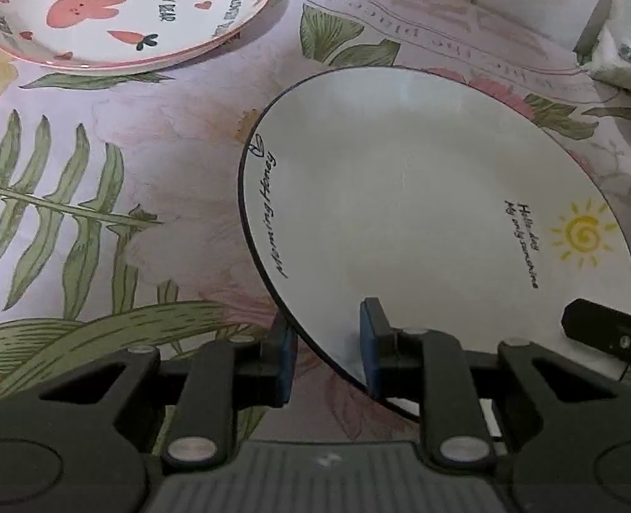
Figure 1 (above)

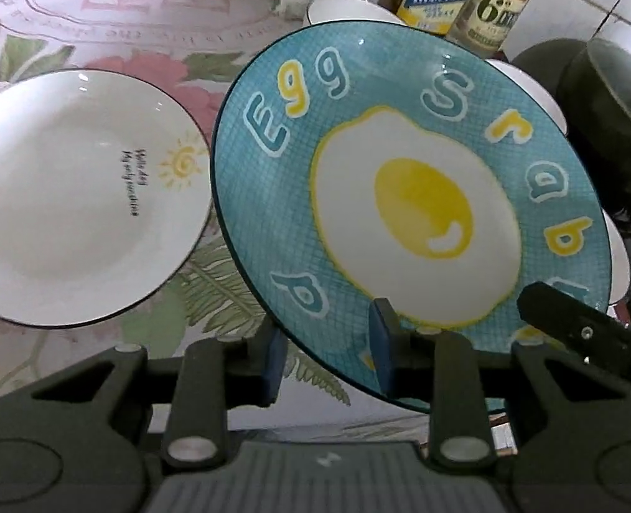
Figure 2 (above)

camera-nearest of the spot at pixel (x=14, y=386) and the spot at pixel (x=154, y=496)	The spot at pixel (x=154, y=496)
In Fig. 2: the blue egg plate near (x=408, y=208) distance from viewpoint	214 millimeters
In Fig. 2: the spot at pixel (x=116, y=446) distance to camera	62 millimeters
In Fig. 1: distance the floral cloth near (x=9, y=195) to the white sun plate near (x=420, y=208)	198 millimeters
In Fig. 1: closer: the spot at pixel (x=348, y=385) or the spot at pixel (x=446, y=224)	The spot at pixel (x=348, y=385)
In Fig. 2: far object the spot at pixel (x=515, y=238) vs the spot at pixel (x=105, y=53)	The spot at pixel (x=105, y=53)
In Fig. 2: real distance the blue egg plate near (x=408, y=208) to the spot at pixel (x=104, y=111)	237 millimeters
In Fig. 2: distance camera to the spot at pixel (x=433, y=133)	235 millimeters
